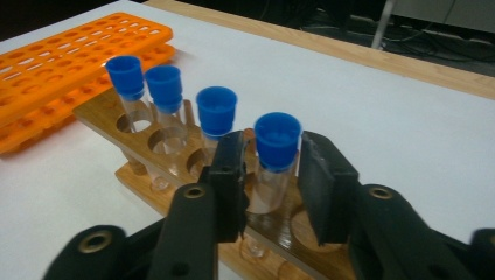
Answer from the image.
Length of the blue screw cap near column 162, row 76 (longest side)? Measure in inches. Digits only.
0.9
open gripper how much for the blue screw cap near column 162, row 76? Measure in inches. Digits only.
0.6
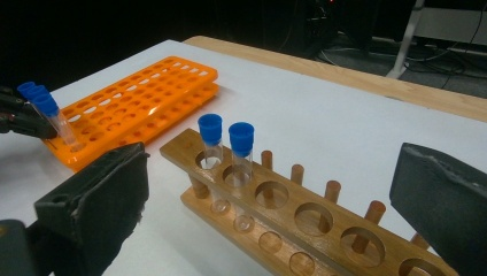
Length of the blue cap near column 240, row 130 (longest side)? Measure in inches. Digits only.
0.9
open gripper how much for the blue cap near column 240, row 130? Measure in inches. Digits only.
0.6
